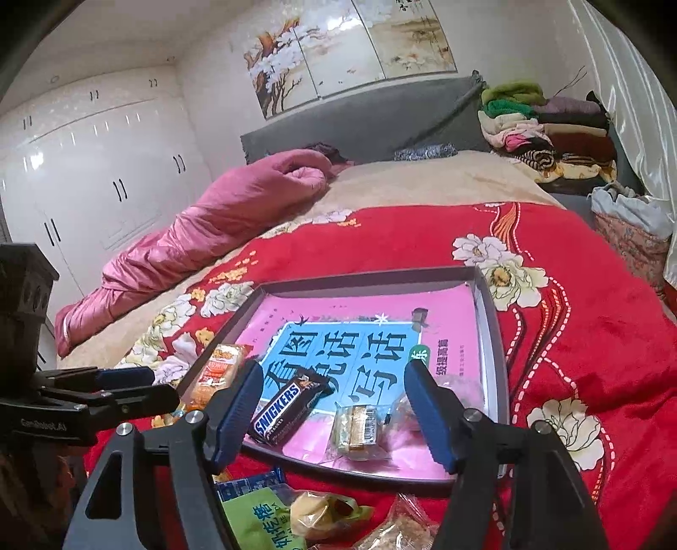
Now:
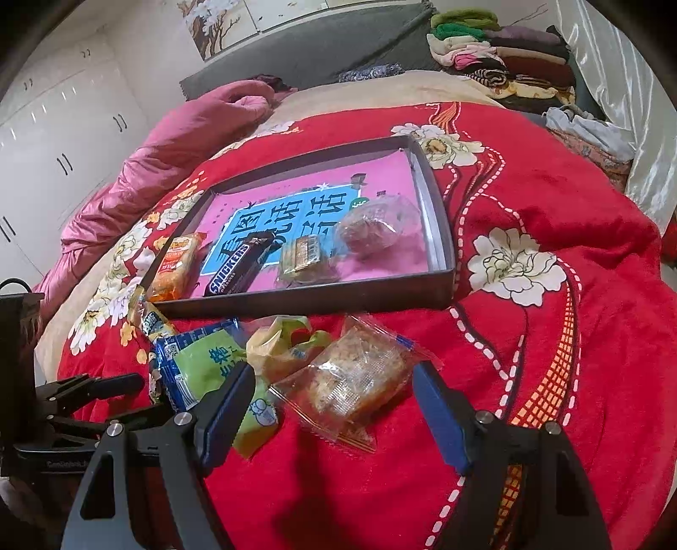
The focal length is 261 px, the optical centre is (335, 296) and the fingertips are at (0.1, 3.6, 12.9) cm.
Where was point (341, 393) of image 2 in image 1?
out of view
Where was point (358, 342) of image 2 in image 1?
[399, 538]
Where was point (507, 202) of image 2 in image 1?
[568, 367]
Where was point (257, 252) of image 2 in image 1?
[308, 397]
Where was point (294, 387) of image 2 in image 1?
out of view
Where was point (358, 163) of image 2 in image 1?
[420, 292]
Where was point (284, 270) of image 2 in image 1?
[337, 441]
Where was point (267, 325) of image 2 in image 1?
[312, 492]
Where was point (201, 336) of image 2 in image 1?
[245, 490]
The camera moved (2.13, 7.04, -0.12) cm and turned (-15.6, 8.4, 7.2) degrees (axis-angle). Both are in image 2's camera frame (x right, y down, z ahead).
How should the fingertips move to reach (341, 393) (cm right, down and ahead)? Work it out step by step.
Match in image 1: out of view, so can't triangulate
Depth by eye ≈ 11.6 cm
Right of the camera ≈ 0.3 cm
Down from the camera ≈ 4.5 cm
From the fingertips = (right, down, depth) - fingertips = (0.3, 4.5, 11.6) - (0.1, 3.6, 12.9) = (0.2, 0.9, -1.3) cm
Is that point where the fingertips would close? yes
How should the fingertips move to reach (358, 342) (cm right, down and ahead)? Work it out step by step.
Match in image 1: (399, 538)
Lens distortion: too large to triangulate
Depth by eye ≈ 12.8 cm
Right of the camera = (x - centre x) · depth / focal length = (358 - 335) · 12.8 / 261 = 1.1 cm
Down from the camera = (y - centre y) · depth / focal length = (342 - 296) · 12.8 / 261 = 2.3 cm
From the fingertips = (right, down, depth) - fingertips = (1.1, 2.3, 12.8) - (0.1, 3.6, 12.9) = (1.0, -1.3, -0.1) cm
Is that point where the fingertips would close? maybe
